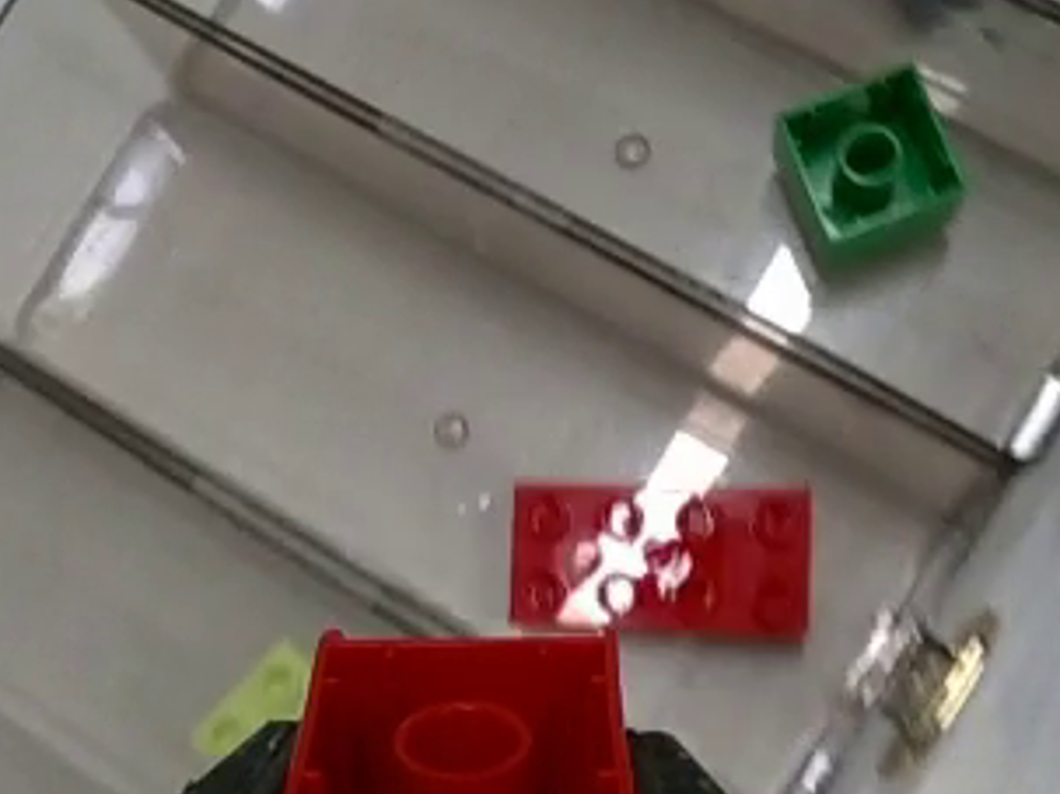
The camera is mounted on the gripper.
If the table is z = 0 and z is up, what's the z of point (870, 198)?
About 1.8 cm.
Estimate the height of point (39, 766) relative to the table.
About 0.0 cm.
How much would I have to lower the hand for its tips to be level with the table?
About 16.3 cm.
